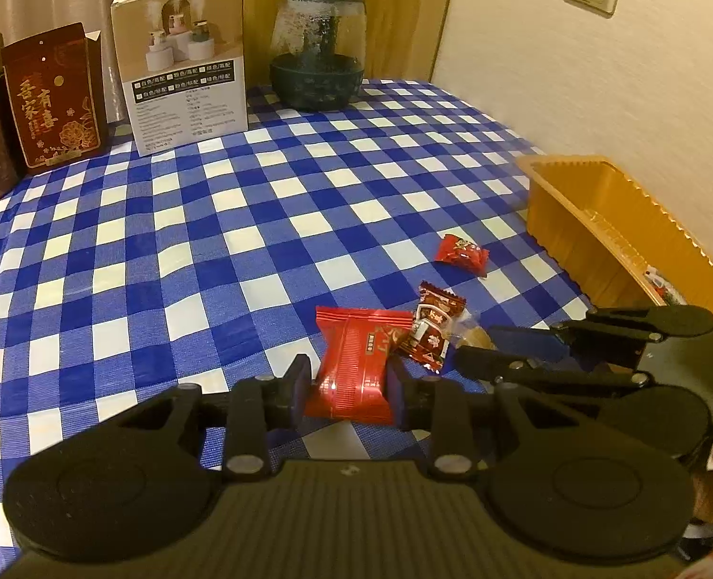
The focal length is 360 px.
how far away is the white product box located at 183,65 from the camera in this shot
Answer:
approx. 27.1 cm
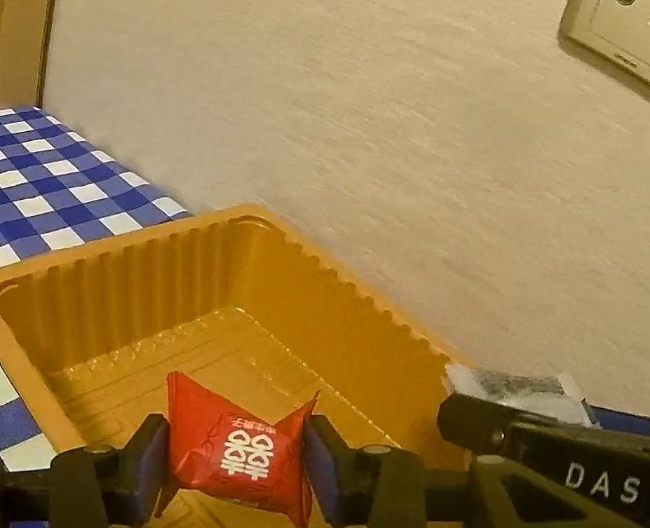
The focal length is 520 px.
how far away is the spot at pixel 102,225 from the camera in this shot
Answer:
approx. 39.4 cm
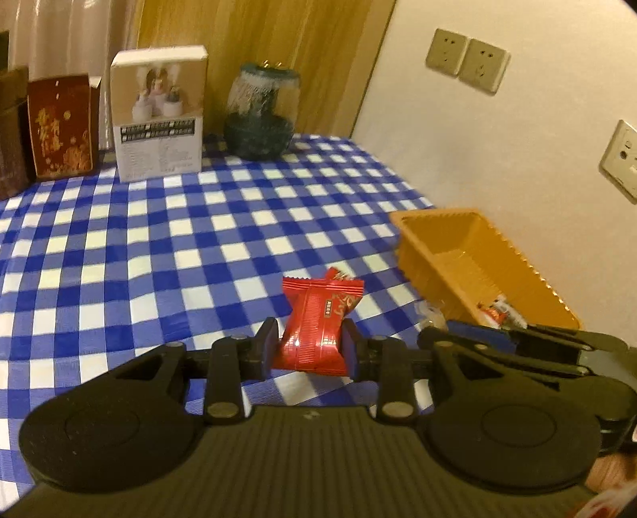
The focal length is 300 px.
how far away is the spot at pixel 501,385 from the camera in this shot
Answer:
approx. 6.3 cm
